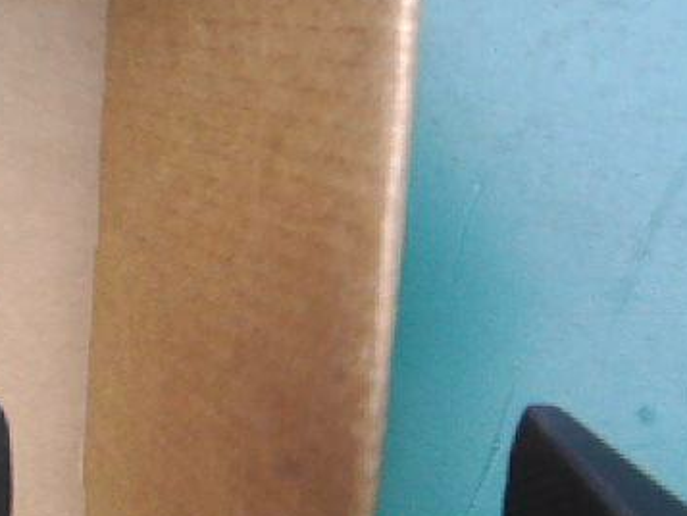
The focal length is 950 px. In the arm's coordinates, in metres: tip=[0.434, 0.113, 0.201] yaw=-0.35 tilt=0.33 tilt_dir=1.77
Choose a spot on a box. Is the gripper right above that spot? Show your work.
Box: pixel (25, 108)
Spot straight below the gripper: (335, 313)
Error right in the picture ≈ -0.080 m
Error up in the picture ≈ 0.050 m
Picture right, in the arm's axes = (cos(yaw), sin(yaw)) = (cos(-0.35), sin(-0.35)) = (0.939, -0.343)
Picture up, in the arm's axes = (-sin(yaw), cos(yaw)) = (0.343, 0.939)
Move = error right × picture right + error up × picture up = -0.080 × (0.939, -0.343) + 0.050 × (0.343, 0.939) = (-0.058, 0.074) m
Target = tip + move = (0.434, 0.113) + (-0.058, 0.074) = (0.376, 0.187) m
Distance to move = √((-0.058)² + 0.074²) = 0.094 m
Lined up (within 0.02 m)? 0.094 ≥ 0.02, so no
